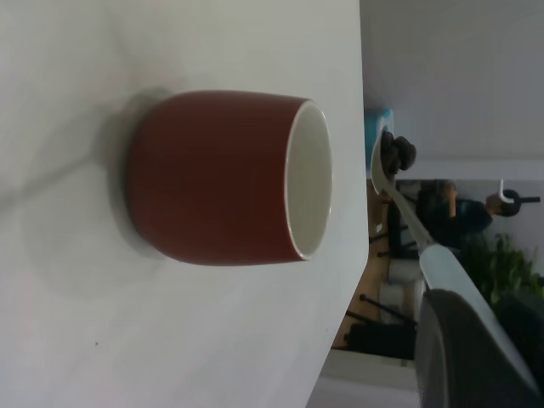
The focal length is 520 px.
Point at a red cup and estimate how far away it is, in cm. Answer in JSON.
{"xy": [229, 169], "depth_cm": 22.9}
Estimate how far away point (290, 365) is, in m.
0.508
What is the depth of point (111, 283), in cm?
25.8
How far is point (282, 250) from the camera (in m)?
0.241
